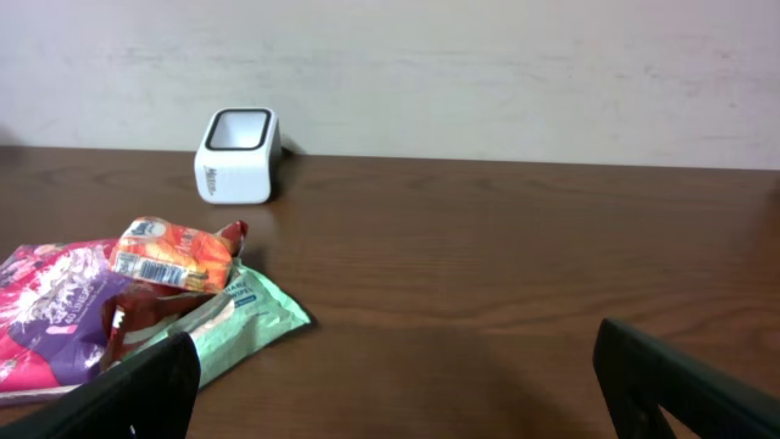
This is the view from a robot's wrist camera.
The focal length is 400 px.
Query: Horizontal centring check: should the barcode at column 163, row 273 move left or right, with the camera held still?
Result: right
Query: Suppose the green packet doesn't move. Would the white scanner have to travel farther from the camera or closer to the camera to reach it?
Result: closer
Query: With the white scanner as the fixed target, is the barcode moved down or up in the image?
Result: up
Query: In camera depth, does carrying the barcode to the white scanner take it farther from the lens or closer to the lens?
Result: farther
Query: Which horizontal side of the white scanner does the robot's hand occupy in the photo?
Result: right
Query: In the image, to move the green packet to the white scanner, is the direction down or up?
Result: up
